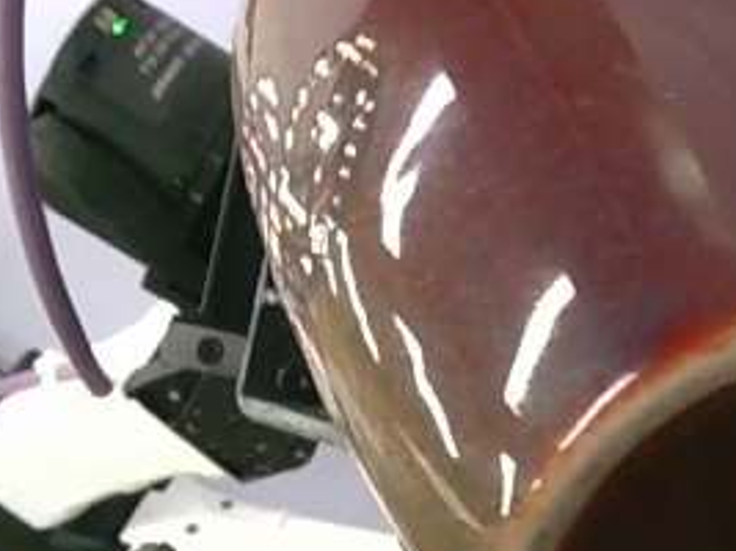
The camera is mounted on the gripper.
Prompt: Looking at this photo, would you say the point at [580, 422] is nearer to the camera than the point at [172, 177]?
Response: Yes.

Prompt: I wonder if the mug at pixel [698, 362] is further away from the camera than the point at [682, 494].
Response: No.

Prompt: Which is nearer to the camera, would you say: the point at [332, 139] or the point at [494, 522]?
Response: The point at [494, 522].

